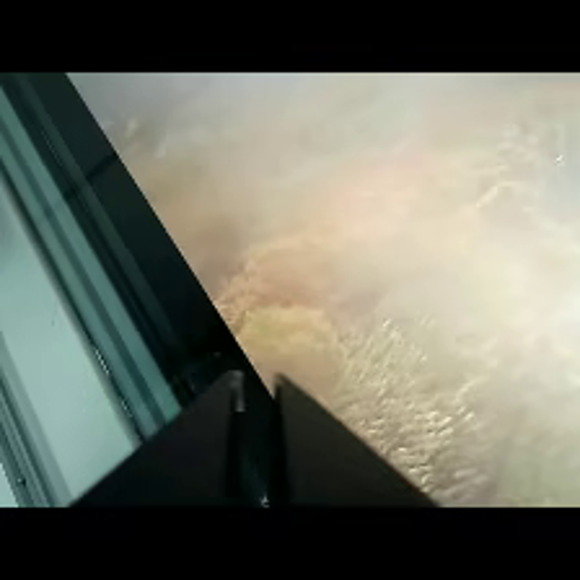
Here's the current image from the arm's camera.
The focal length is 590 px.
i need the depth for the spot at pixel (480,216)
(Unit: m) 0.393 metres.
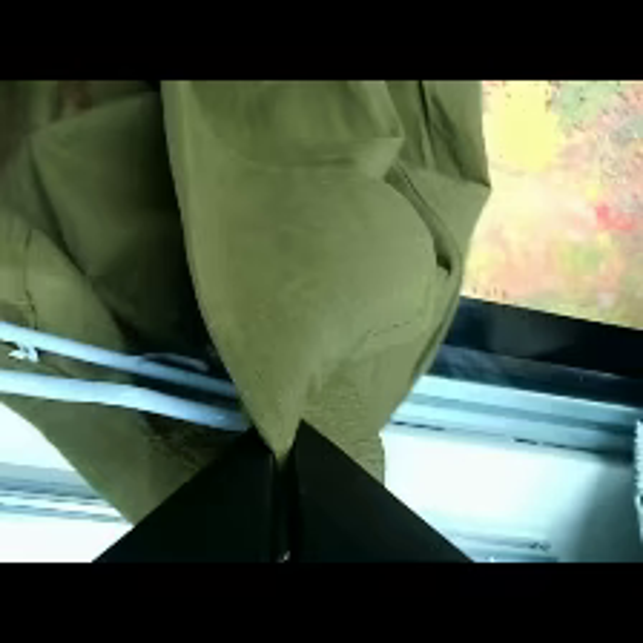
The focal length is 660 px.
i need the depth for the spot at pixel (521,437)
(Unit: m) 0.566 metres.
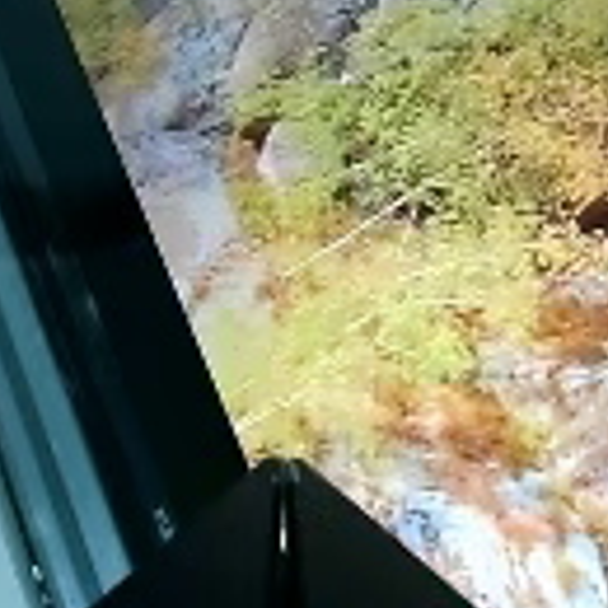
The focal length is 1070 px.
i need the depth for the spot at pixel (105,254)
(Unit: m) 0.504 metres.
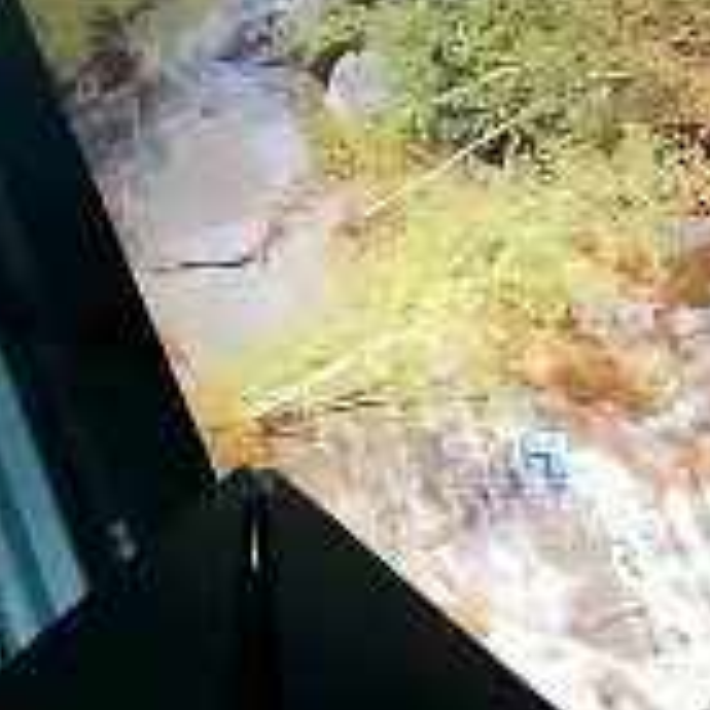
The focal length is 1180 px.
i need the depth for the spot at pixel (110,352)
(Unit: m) 0.483 metres.
